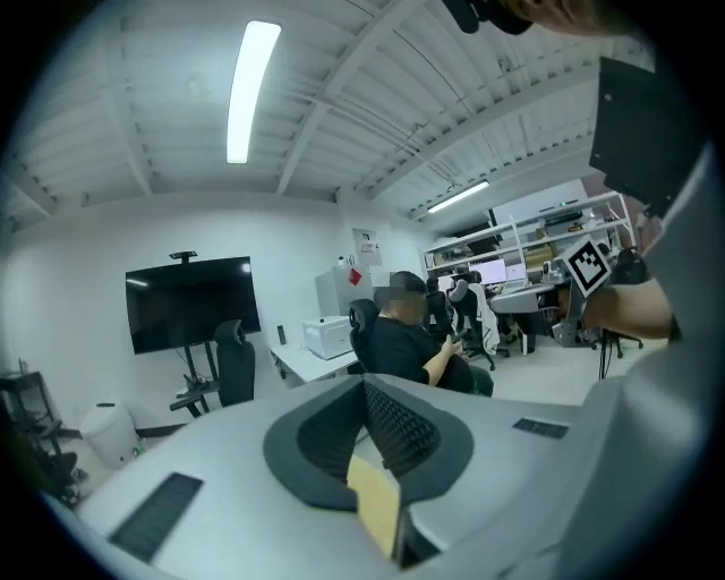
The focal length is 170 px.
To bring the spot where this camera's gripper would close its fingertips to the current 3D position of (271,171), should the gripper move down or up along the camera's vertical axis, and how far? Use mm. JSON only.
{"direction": "up", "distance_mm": 2161}

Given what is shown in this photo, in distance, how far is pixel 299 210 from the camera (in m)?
3.217

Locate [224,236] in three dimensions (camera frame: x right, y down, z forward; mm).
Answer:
(-2372, -832, 2301)

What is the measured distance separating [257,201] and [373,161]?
2358 mm

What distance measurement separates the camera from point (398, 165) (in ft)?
10.271

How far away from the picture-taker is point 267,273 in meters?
2.702

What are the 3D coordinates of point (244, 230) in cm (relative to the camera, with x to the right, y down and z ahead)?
(-214.1, -96.8, 251.8)

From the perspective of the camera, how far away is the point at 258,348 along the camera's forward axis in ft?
7.912

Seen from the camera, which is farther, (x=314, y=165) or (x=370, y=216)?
(x=370, y=216)

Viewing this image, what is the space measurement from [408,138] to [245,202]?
3.124 metres

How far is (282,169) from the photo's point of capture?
246.3cm

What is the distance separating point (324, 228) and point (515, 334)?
4.765 metres

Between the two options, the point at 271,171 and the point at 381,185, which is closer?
the point at 271,171

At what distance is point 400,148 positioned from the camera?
8.520 ft

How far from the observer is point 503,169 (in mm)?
3108

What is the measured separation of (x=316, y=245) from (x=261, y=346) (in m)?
2.164

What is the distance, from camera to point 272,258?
2.781 metres

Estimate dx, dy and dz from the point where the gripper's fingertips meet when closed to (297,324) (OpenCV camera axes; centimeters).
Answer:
(-124.7, 64.4, 276.4)

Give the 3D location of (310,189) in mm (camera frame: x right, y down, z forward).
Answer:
(-1251, -2166, 3424)

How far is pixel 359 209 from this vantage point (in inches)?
150.13

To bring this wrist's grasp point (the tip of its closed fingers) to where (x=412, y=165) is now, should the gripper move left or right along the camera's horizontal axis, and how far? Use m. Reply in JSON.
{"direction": "right", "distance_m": 0.915}

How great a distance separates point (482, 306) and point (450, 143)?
277.0 cm

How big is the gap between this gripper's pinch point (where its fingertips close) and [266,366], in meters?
3.128

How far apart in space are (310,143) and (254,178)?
1.303 metres

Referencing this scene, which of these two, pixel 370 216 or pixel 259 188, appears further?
pixel 370 216
